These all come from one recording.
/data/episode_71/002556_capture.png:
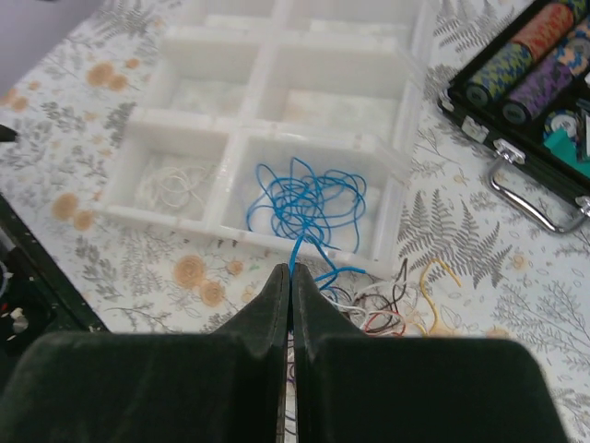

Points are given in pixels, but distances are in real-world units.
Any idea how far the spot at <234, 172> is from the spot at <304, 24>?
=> About 25 cm.
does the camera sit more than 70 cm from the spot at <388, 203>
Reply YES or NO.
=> NO.
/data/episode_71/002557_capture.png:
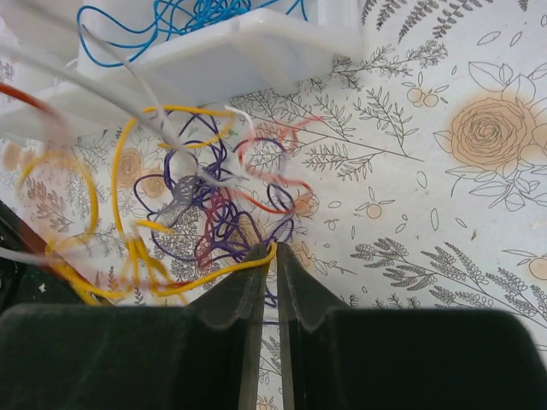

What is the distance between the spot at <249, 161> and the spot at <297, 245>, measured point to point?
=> About 8 cm.
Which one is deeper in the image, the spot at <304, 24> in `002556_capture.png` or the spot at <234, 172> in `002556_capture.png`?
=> The spot at <304, 24> in `002556_capture.png`.
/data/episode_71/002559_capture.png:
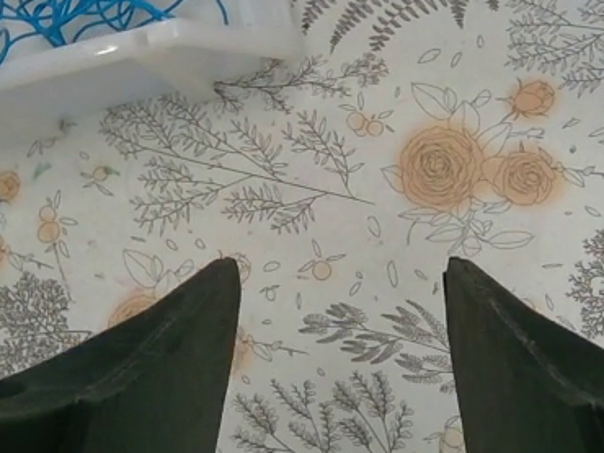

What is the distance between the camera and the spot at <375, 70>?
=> About 32 cm.
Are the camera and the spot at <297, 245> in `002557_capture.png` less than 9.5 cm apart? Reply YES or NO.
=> NO.
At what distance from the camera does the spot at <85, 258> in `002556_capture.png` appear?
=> About 46 cm.
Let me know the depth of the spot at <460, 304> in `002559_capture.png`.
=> About 13 cm.
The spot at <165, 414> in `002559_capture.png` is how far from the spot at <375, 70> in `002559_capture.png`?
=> About 26 cm.
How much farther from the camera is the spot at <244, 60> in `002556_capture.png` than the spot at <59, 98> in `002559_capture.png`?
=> 14 cm.
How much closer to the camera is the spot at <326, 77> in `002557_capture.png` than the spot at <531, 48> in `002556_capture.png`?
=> 16 cm.
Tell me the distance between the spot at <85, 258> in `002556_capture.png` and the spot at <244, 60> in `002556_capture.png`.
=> About 32 cm.
